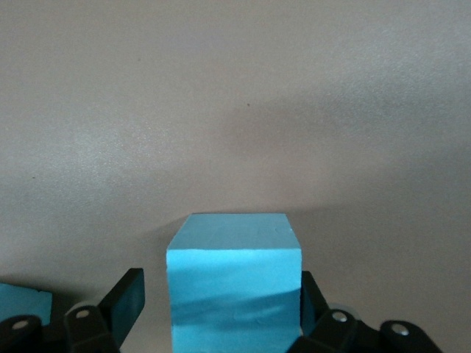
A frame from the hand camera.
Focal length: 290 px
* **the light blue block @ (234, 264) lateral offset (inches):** right by 0.3
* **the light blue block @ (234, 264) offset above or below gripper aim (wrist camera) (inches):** up by 1.1
